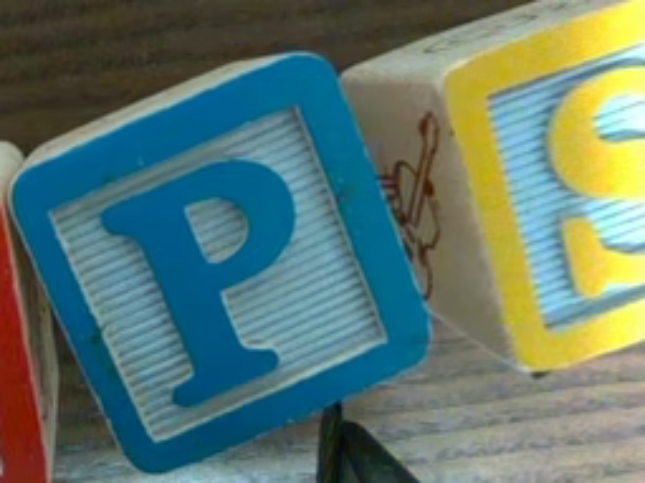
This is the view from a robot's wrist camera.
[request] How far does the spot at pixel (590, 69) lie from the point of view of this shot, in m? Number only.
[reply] 0.076
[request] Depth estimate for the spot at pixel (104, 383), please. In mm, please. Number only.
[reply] 68
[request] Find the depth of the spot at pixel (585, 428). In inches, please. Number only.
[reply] 4.6
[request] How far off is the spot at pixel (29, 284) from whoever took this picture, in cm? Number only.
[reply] 7.1
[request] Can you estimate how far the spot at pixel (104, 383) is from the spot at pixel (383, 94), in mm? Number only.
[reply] 39
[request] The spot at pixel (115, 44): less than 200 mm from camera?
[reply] Yes
